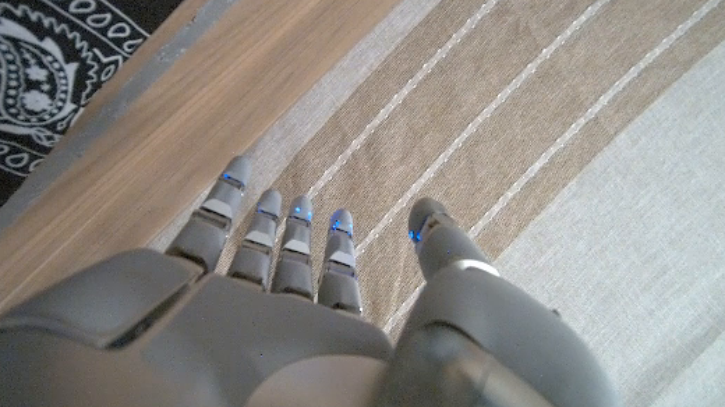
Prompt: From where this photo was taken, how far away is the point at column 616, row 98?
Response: About 521 mm.

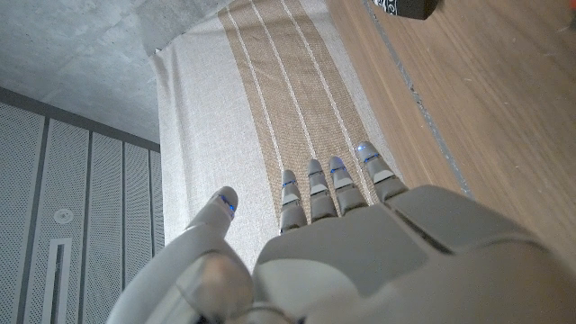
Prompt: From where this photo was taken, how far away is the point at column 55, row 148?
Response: About 1121 mm.

